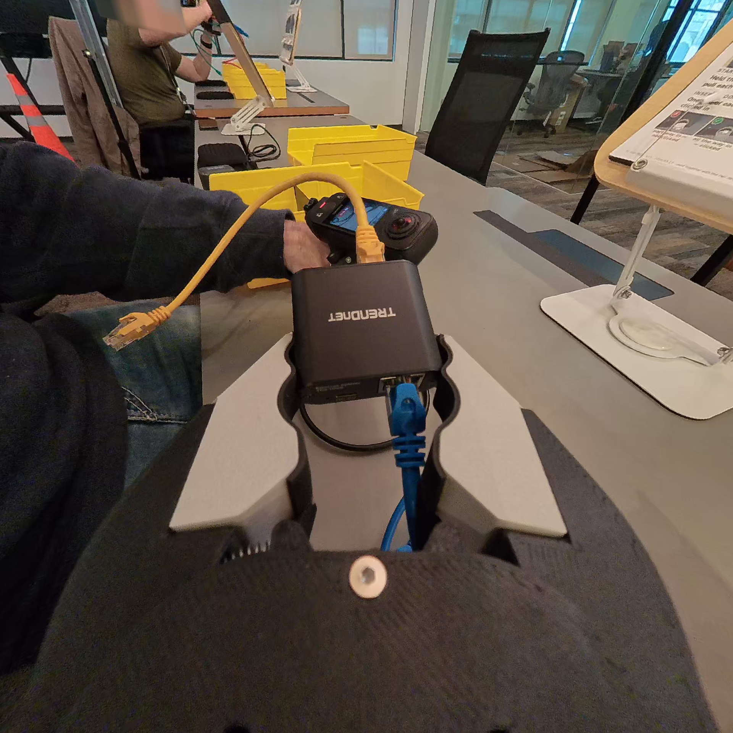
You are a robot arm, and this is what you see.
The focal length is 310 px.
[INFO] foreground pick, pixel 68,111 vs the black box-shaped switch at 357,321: The black box-shaped switch at 357,321.
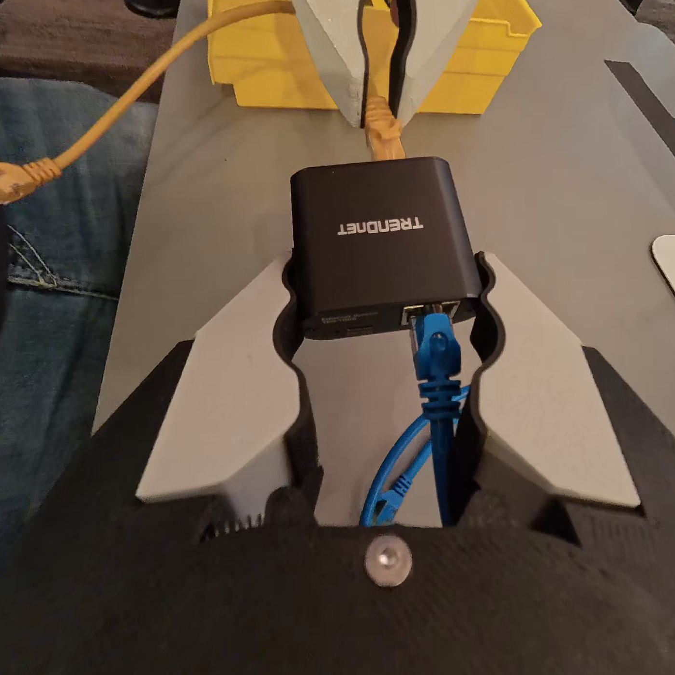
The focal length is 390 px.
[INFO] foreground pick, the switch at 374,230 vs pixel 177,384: Pixel 177,384.
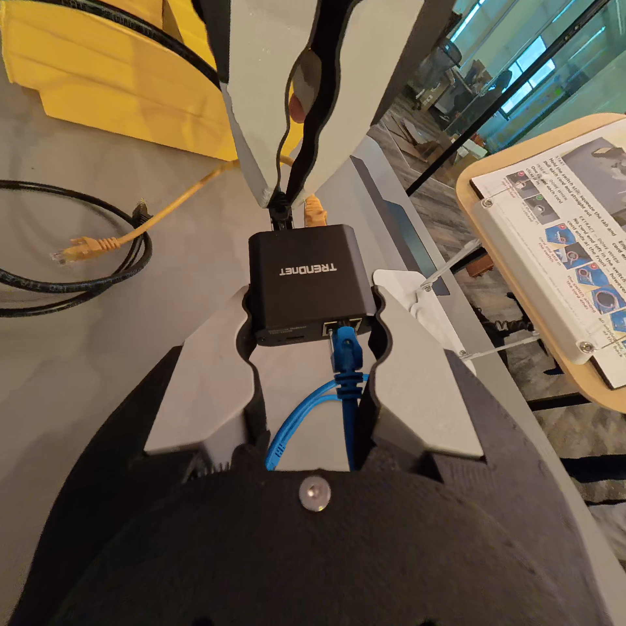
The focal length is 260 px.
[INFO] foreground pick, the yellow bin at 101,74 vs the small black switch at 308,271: The small black switch.
